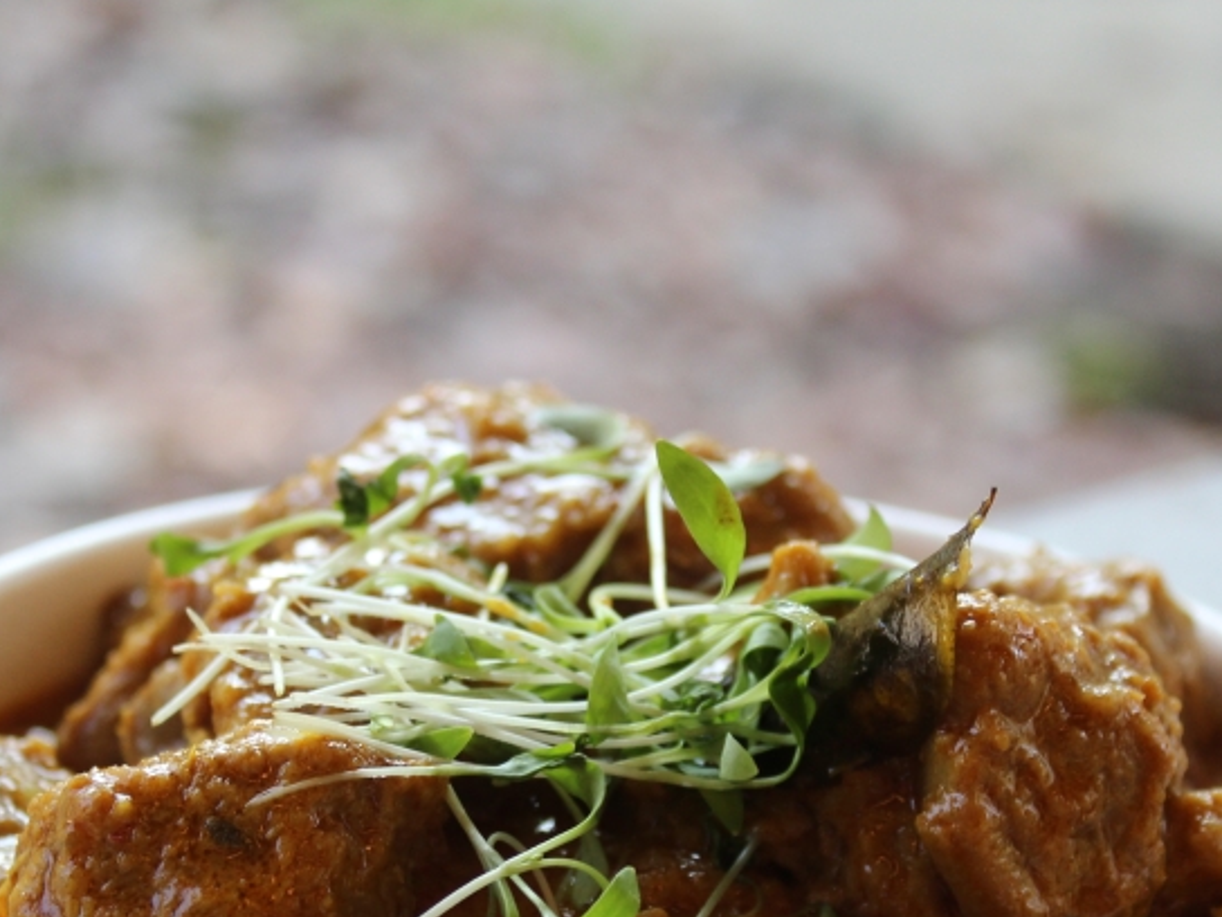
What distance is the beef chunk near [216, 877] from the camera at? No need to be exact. about 0.30 m
